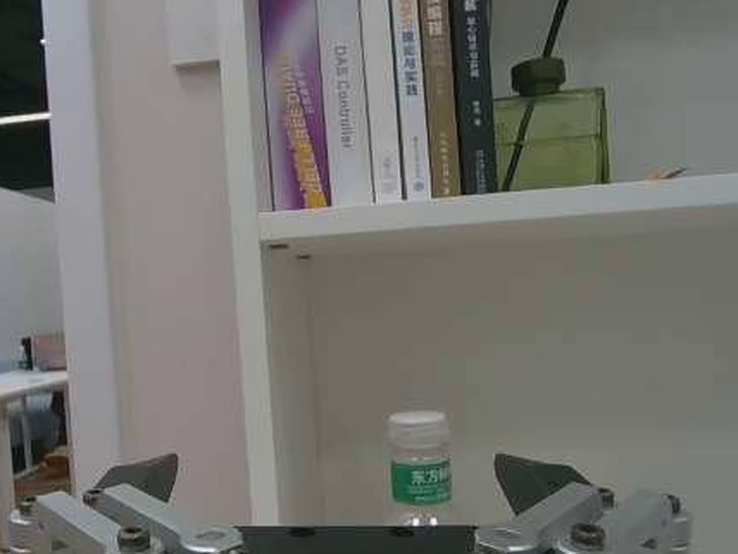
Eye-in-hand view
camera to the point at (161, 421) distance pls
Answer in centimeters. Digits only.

68.5

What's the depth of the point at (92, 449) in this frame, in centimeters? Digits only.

67.7

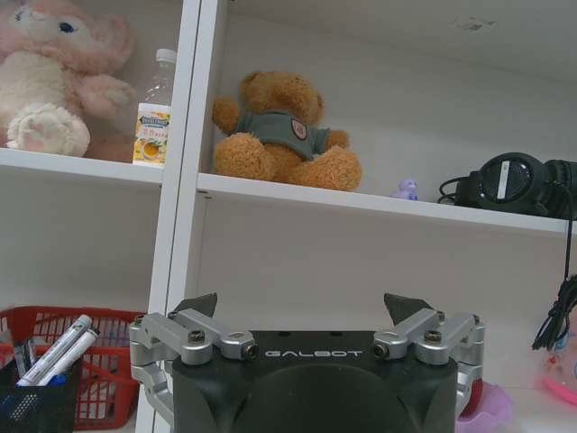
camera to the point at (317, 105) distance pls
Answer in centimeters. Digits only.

61.4

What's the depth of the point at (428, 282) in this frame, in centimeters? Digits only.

71.8

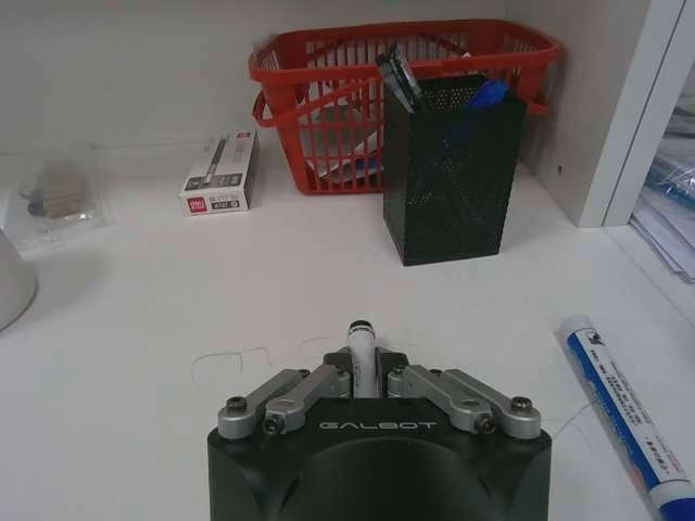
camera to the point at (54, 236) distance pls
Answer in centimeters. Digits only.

36.1

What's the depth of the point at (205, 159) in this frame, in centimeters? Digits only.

42.6

